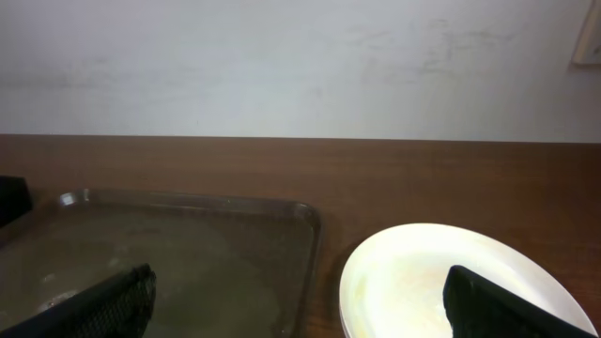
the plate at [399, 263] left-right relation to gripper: right
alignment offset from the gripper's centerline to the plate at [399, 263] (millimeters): right: 102, down: 145
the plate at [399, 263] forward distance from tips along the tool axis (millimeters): 169
